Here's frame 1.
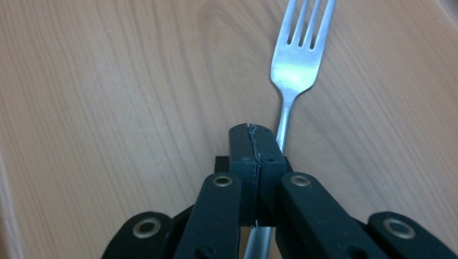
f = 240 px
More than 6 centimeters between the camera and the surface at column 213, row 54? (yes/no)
yes
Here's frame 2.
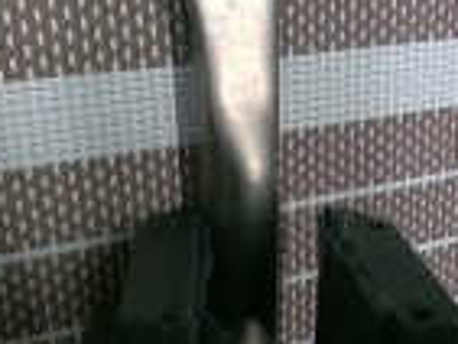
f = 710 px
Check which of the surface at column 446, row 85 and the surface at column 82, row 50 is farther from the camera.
the surface at column 446, row 85
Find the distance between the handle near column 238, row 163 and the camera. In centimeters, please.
8.4 centimeters
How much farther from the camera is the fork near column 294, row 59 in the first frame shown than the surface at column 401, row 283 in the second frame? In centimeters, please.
4.4 centimeters
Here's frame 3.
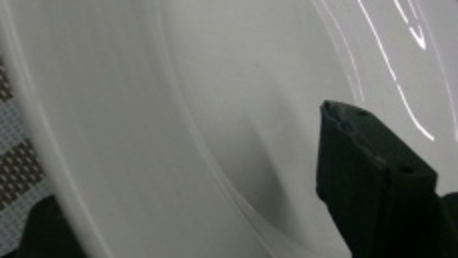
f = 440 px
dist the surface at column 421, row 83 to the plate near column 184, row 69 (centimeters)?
10.9 centimeters
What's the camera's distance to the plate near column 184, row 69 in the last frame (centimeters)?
12.3 centimeters
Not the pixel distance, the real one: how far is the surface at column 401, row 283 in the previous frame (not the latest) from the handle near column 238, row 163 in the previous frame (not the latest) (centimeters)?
2.3 centimeters
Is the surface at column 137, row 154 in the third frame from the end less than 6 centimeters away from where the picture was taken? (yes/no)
no
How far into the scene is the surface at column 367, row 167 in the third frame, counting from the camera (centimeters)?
8.0 centimeters
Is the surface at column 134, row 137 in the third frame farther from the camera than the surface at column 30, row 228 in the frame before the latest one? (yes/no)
no
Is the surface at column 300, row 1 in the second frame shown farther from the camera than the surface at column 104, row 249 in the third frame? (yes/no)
yes
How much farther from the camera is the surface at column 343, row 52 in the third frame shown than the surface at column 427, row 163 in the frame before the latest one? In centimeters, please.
5.2 centimeters
